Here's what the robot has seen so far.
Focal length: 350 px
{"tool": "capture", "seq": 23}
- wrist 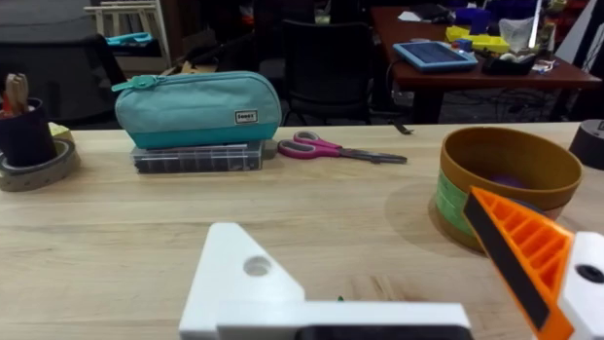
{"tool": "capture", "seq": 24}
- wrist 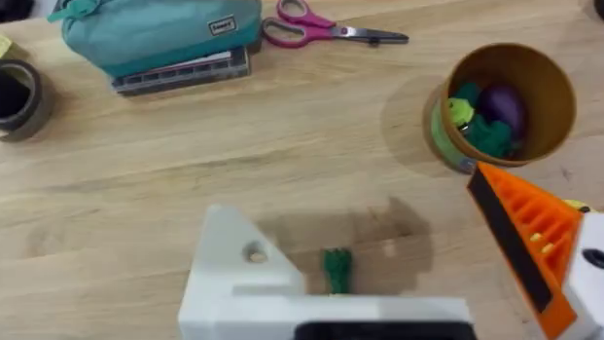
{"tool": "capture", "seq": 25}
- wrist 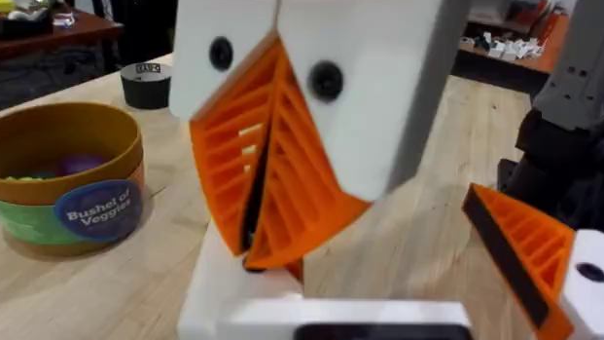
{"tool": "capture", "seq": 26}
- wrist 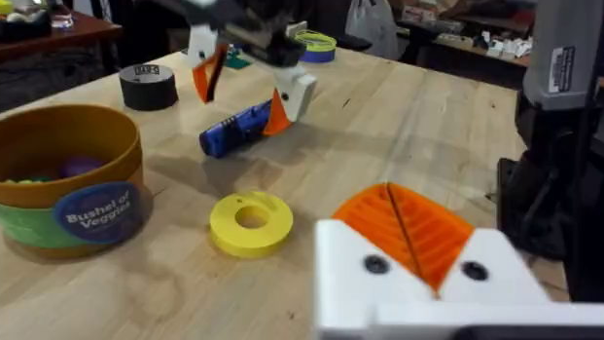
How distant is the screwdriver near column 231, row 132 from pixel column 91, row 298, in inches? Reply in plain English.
The distance is about 10.5 in.
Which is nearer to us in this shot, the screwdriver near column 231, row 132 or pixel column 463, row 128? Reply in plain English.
That would be the screwdriver near column 231, row 132.
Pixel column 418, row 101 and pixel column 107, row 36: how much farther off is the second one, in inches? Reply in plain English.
22.4 in, approximately.
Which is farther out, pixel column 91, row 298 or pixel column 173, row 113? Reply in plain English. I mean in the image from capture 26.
It would be pixel column 173, row 113.
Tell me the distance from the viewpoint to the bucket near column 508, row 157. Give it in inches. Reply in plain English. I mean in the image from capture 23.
The depth is 17.8 in.
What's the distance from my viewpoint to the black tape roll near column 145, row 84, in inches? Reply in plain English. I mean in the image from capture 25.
I'd say 22.4 in.
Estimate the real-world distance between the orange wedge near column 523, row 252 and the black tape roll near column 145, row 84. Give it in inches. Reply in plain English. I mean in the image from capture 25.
About 22.3 in apart.
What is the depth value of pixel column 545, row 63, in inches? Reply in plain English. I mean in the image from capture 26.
About 14.3 in from the camera.
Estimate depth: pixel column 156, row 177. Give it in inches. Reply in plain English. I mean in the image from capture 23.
About 20.9 in from the camera.
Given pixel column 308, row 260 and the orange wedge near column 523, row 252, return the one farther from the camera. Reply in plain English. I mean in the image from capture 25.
Pixel column 308, row 260 lies farther out.
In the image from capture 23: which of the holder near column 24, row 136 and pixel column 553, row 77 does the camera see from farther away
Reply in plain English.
The farther one is pixel column 553, row 77.
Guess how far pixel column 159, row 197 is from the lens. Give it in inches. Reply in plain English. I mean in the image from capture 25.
The depth is 16.5 in.
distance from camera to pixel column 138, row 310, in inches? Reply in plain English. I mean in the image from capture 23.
Approximately 13.3 in.
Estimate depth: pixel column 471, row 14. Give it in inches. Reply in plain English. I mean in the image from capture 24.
Estimated at 22.3 in.
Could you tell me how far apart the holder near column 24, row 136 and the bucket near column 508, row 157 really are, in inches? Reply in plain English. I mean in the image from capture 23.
I get 26.5 in.
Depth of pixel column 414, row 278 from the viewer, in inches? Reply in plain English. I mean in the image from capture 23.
Estimated at 14.6 in.
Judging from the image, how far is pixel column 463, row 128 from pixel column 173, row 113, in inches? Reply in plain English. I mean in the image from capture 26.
It comes to 20.4 in.
